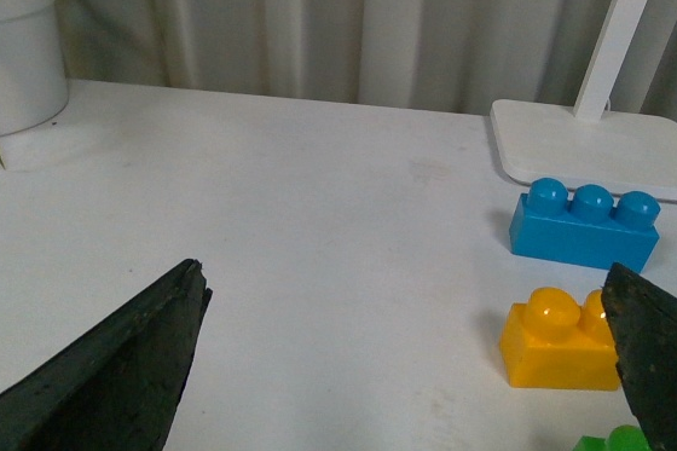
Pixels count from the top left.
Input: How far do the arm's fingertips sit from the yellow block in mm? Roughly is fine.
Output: 203mm
